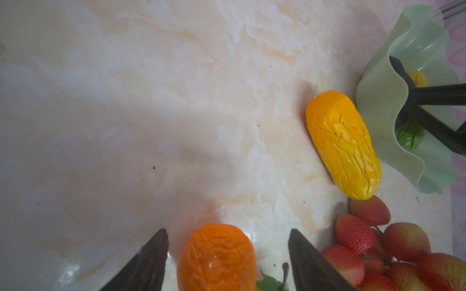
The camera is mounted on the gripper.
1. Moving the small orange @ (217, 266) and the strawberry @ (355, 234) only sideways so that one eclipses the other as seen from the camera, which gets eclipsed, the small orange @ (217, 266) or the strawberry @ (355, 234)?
The strawberry
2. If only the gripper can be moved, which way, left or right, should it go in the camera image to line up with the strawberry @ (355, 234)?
Right
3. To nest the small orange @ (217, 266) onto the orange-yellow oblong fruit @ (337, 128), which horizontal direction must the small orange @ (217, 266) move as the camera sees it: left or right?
Right
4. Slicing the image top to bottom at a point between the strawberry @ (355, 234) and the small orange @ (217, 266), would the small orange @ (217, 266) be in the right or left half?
Left
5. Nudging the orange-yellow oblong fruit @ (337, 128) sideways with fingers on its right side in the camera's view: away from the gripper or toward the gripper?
Toward the gripper
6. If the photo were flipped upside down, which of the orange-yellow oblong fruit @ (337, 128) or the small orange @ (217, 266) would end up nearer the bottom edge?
The orange-yellow oblong fruit
